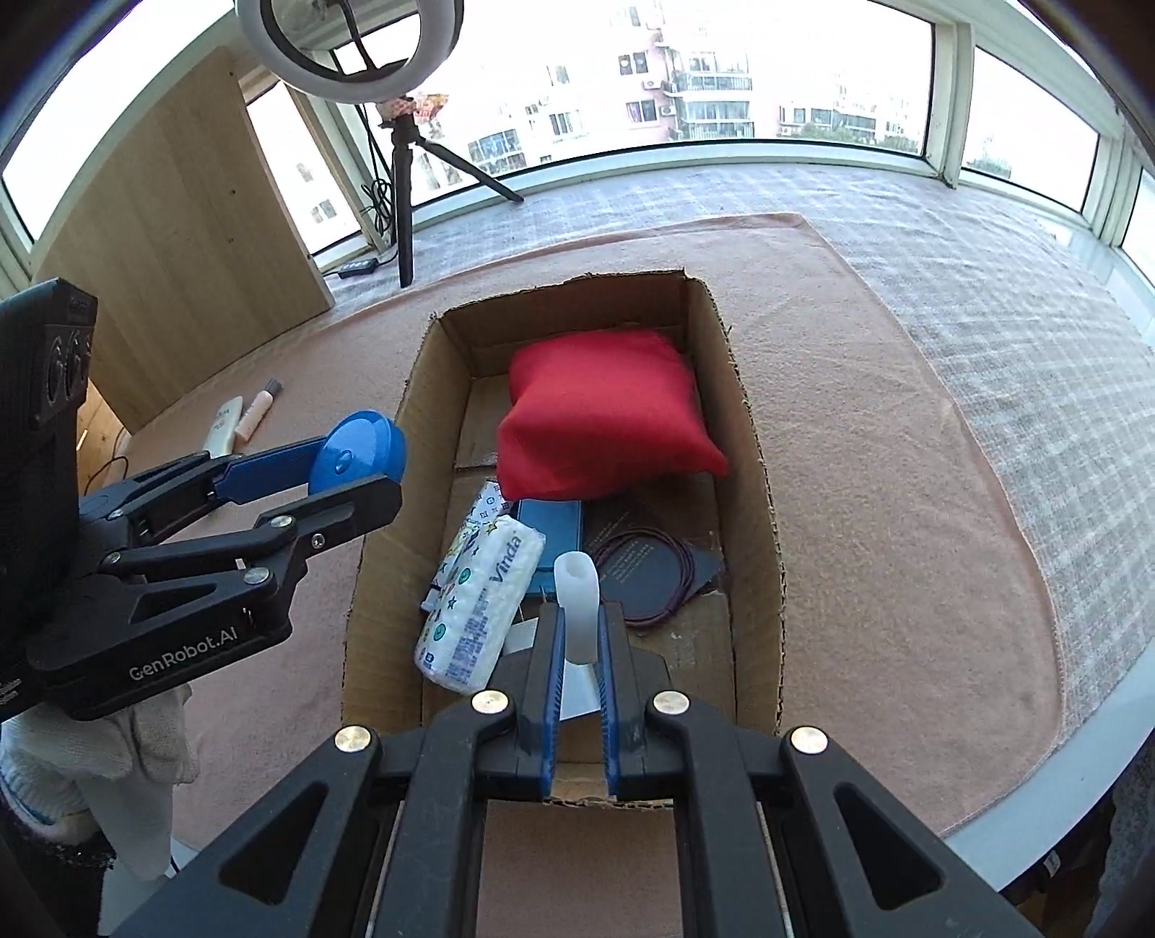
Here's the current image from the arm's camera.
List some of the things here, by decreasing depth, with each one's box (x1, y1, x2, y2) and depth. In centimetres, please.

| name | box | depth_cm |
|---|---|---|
| blue box | [516, 499, 582, 599] | 23.0 |
| red cloth pouch | [497, 330, 728, 501] | 19.9 |
| cardboard box | [343, 271, 784, 807] | 19.1 |
| white tissue pack | [414, 516, 545, 693] | 16.1 |
| white tube | [554, 551, 600, 665] | 12.2 |

